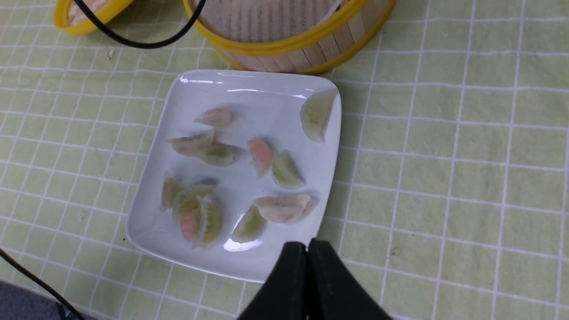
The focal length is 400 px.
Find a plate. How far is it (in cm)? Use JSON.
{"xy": [263, 97], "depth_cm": 48.3}
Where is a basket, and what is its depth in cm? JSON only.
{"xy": [311, 52], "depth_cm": 44.2}
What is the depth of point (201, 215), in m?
0.455
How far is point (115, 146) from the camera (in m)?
0.551
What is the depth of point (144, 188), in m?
0.494
